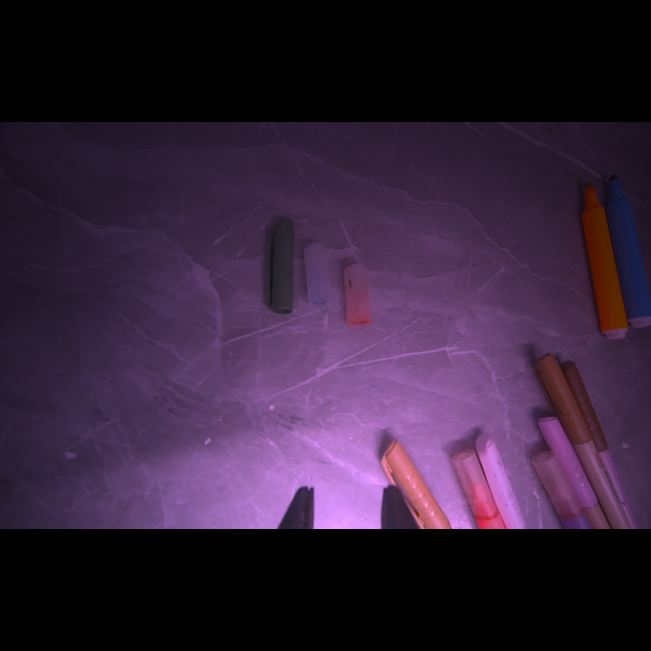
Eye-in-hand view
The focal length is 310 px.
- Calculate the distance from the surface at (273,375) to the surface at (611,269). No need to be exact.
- ~265 millimetres
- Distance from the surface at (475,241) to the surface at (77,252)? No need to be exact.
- ~267 millimetres
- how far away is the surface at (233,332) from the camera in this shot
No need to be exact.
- ~201 millimetres
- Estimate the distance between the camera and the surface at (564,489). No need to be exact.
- ~188 millimetres
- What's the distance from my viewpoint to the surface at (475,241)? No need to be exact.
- ~231 millimetres
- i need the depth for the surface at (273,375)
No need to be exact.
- ~198 millimetres
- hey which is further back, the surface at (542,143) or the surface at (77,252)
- the surface at (542,143)
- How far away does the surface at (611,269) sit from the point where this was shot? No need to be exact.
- ~223 millimetres
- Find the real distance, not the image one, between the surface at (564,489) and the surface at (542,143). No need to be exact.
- ~259 millimetres
